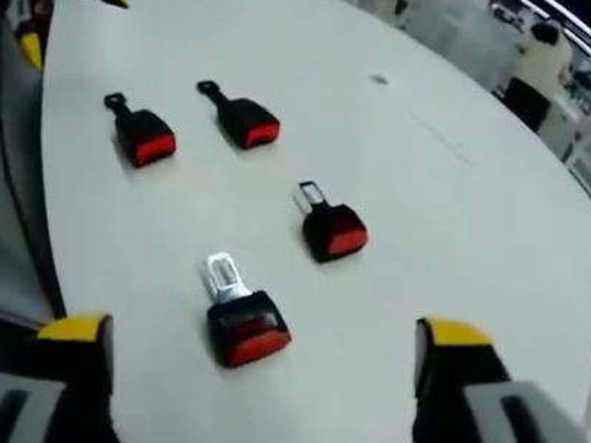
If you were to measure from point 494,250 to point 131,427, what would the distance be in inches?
17.68

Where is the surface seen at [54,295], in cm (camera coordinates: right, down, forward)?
(-19.2, 6.8, 19.0)

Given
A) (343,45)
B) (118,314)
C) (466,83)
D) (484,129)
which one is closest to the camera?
(118,314)

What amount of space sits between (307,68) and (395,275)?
40.9cm

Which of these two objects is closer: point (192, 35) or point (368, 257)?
point (368, 257)

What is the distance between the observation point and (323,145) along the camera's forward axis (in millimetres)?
382

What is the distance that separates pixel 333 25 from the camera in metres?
0.785

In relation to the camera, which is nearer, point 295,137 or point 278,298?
point 278,298

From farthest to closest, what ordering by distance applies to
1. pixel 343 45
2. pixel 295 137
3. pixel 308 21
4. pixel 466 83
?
pixel 466 83, pixel 308 21, pixel 343 45, pixel 295 137

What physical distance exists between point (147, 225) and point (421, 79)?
0.728 meters

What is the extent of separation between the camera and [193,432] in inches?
6.59

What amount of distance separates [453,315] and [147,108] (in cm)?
43.5

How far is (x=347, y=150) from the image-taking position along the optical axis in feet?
1.284

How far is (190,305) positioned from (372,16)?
4.292 feet

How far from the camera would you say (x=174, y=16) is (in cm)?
56.6

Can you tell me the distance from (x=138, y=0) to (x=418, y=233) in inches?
35.35

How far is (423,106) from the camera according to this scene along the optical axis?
0.567m

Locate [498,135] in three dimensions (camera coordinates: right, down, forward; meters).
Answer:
(0.521, -0.193, 0.630)

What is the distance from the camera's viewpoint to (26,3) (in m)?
0.172

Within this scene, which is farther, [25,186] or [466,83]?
[466,83]

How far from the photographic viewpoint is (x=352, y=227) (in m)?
0.274

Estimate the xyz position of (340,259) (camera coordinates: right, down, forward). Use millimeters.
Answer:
(43, 36, 288)

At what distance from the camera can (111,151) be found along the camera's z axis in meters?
0.283
